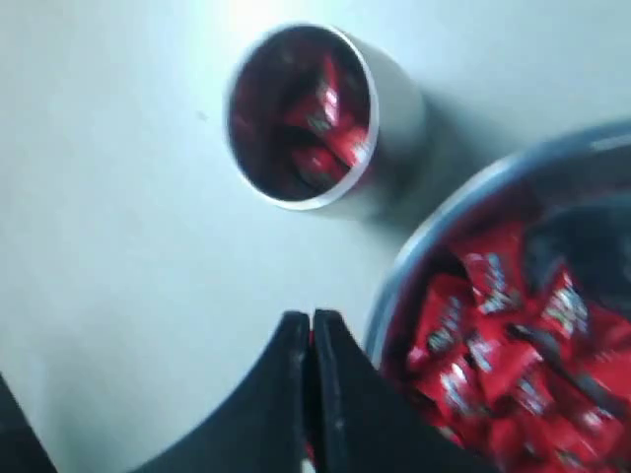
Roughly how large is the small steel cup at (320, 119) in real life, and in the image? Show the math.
Physical size: about 8.3 cm
Opposite edges: (228, 108), (425, 132)
Size in pixels = sqrt((425 - 228)^2 + (132 - 108)^2) = 198 px
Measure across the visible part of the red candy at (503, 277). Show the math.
Physical size: about 3.3 cm
Opposite edges: (485, 233), (516, 307)
Size in pixels = sqrt((516 - 485)^2 + (307 - 233)^2) = 80 px
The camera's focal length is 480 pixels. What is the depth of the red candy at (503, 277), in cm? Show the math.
Distance = focal length * physical size / size in pixels = 480 * 3.3 / 80 = 19.8 cm
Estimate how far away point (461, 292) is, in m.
0.211
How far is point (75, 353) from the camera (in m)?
0.370
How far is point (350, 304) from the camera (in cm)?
25.7
